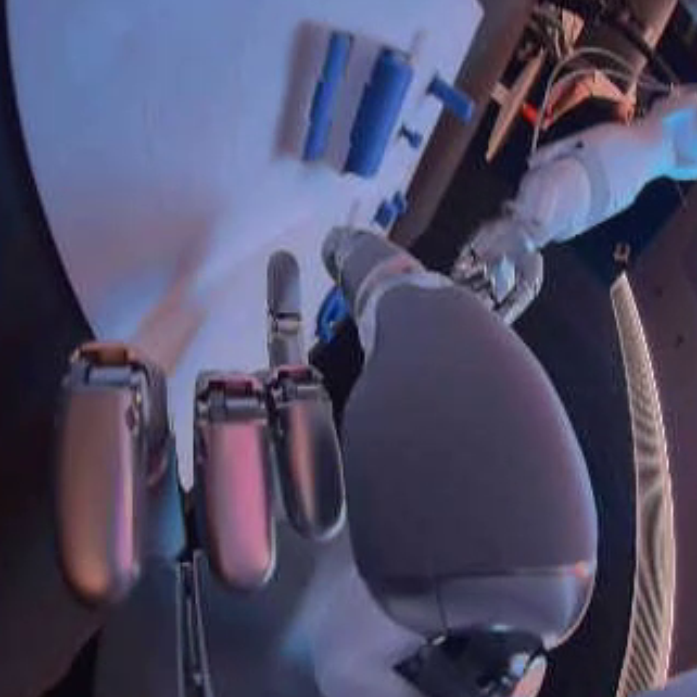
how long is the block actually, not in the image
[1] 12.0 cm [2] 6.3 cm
2
